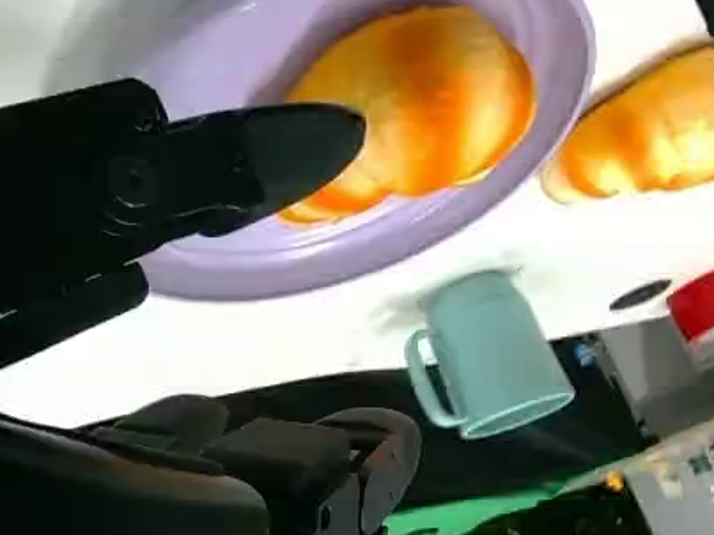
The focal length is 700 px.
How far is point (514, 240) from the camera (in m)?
0.429
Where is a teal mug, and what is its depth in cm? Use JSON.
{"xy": [481, 348], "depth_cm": 44.7}
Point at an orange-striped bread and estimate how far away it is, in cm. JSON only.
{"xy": [417, 91], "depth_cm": 21.0}
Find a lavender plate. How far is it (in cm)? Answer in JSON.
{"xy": [551, 31], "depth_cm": 23.3}
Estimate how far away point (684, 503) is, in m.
2.314
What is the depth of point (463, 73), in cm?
21.2
